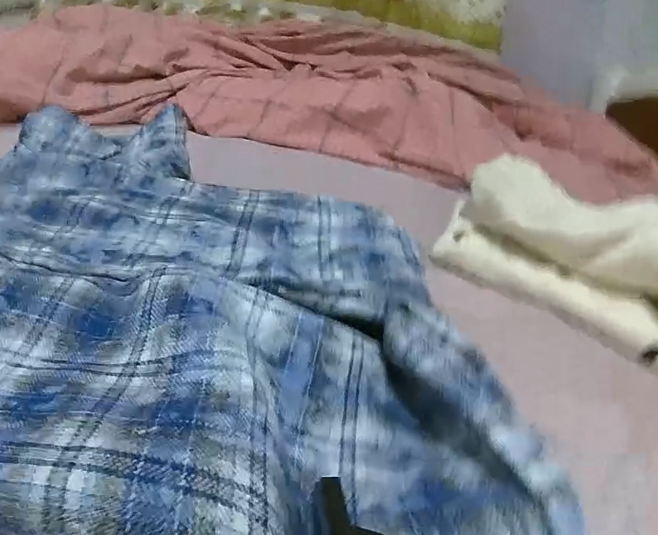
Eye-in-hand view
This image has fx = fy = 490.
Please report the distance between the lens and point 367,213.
approx. 35.6 cm

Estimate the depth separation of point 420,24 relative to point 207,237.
approx. 97.7 cm

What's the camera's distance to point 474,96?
approx. 89.9 cm

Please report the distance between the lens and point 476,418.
approx. 12.9 cm

